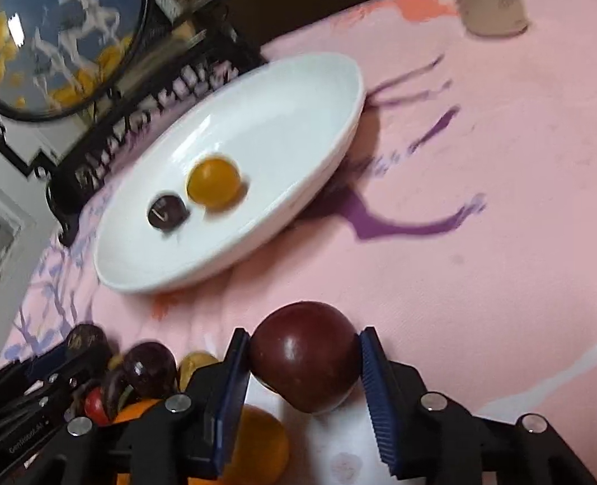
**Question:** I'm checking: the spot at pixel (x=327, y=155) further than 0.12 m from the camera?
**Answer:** yes

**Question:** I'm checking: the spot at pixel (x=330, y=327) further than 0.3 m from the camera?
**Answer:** no

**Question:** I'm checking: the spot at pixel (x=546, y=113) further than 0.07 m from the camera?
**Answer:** yes

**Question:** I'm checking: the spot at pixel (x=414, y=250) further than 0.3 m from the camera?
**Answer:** no

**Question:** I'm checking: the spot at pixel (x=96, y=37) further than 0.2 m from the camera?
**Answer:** yes

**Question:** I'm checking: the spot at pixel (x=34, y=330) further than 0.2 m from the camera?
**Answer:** yes

